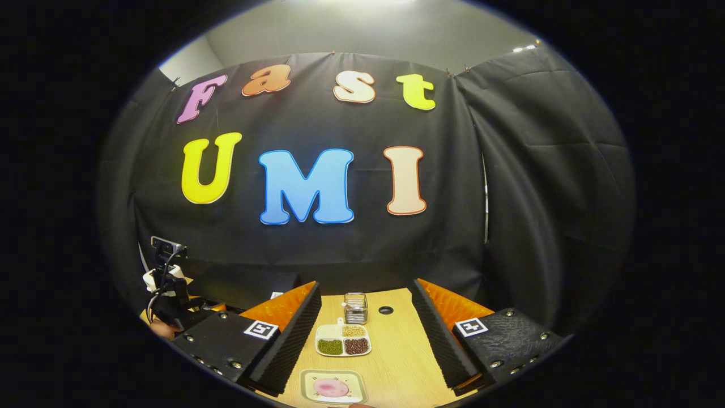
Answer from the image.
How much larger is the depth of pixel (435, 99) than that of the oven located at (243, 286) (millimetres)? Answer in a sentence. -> Pixel (435, 99) is farther from the camera than the oven located at (243, 286) by 349 millimetres.
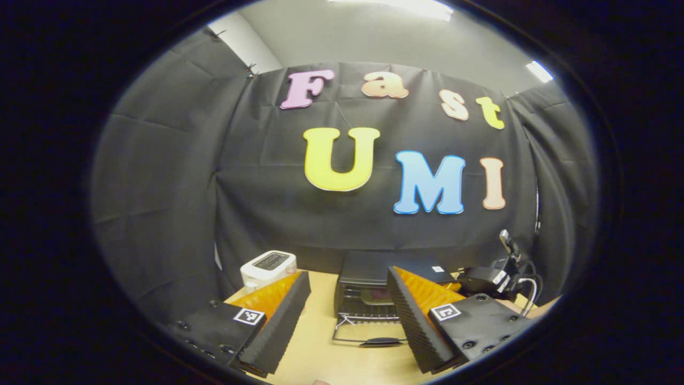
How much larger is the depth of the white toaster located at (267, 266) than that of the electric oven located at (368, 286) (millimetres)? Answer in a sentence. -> The white toaster located at (267, 266) is farther from the camera than the electric oven located at (368, 286) by 135 millimetres.
